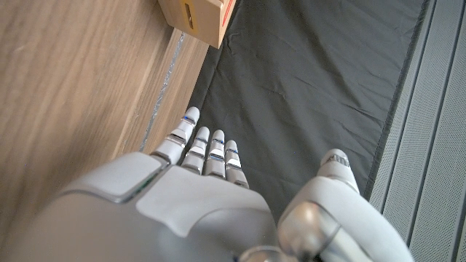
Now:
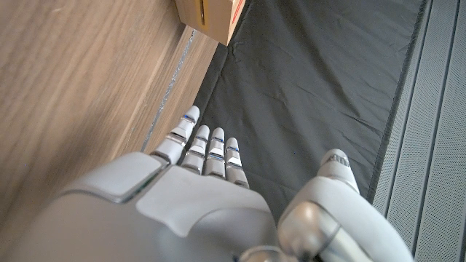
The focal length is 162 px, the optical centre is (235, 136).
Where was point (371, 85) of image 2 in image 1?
[373, 73]
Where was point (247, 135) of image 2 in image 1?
[245, 131]
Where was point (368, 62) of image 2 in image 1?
[370, 48]
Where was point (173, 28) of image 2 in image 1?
[160, 33]
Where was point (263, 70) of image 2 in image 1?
[260, 63]
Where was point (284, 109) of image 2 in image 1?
[282, 102]
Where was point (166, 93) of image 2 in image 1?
[158, 99]
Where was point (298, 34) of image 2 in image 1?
[297, 21]
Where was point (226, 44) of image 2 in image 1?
[217, 45]
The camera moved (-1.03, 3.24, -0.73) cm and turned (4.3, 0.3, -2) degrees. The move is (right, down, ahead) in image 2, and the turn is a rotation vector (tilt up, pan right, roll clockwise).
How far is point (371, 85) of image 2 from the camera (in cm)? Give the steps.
In image 1: (373, 73)
Lens distortion: small
With the camera's turn undone = (373, 73) rotated by (-4.3, -0.3, 2) degrees = (370, 92)
Parallax in y = 92 - 85 = 7 px, too small to triangulate
Depth by eye ≈ 72.7 cm
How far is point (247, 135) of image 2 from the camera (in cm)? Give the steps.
In image 1: (245, 131)
Lens distortion: small
With the camera's turn undone = (245, 131) rotated by (-4.3, -0.3, 2) degrees = (244, 143)
Parallax in y = 143 - 135 = 8 px, too small to triangulate
Depth by eye ≈ 62.8 cm
